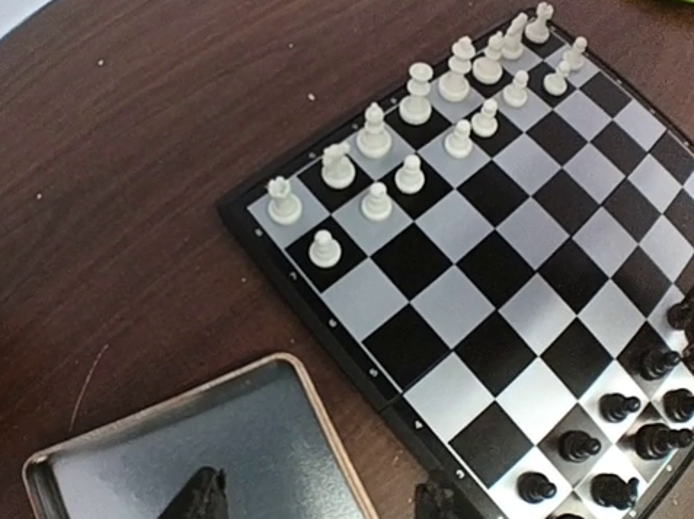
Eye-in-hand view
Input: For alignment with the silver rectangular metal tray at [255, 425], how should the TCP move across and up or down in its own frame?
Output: Left 0.033m, then down 0.095m.
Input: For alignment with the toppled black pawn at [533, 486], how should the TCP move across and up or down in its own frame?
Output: Right 0.100m, then down 0.098m.
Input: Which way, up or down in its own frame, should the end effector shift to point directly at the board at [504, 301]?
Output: Down.
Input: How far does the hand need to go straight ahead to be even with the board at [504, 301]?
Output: 0.139m.
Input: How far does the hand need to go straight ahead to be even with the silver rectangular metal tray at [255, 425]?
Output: 0.111m.
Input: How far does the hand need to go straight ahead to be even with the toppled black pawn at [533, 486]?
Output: 0.067m.
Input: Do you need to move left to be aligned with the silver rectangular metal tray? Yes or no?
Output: Yes.
